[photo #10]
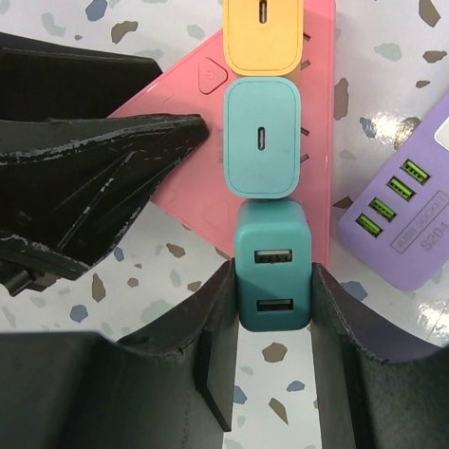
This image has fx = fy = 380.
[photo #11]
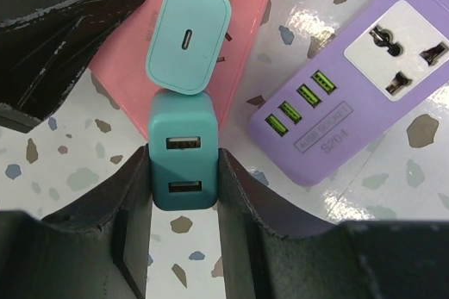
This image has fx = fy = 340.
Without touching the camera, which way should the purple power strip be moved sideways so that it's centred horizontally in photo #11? left
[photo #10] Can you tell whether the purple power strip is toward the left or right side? right
